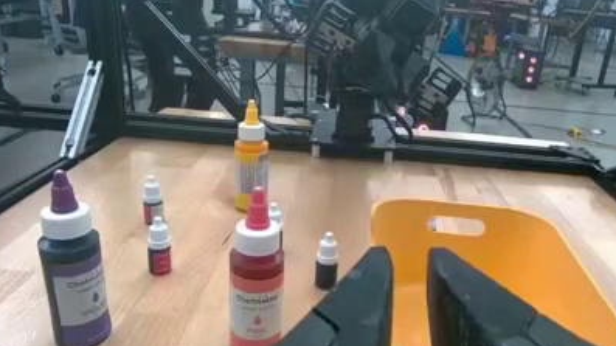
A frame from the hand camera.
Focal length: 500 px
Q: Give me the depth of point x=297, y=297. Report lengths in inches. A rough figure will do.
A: 16 in
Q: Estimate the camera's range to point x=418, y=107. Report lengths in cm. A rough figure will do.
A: 58 cm
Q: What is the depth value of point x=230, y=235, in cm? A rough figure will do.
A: 50 cm
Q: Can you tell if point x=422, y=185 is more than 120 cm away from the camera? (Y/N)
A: N
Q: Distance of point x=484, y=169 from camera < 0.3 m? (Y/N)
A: N
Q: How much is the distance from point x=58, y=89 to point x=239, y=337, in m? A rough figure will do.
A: 4.12 m
